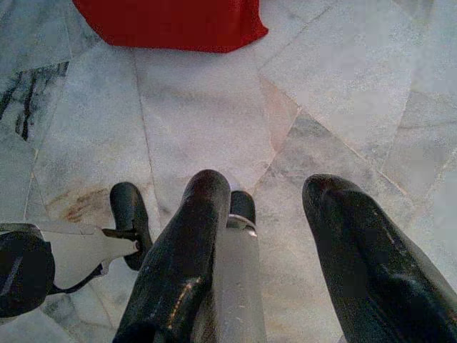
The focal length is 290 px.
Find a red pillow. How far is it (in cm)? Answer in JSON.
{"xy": [171, 21], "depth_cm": 54.2}
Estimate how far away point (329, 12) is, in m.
0.62
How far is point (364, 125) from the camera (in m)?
0.61
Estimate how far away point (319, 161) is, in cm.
61.2
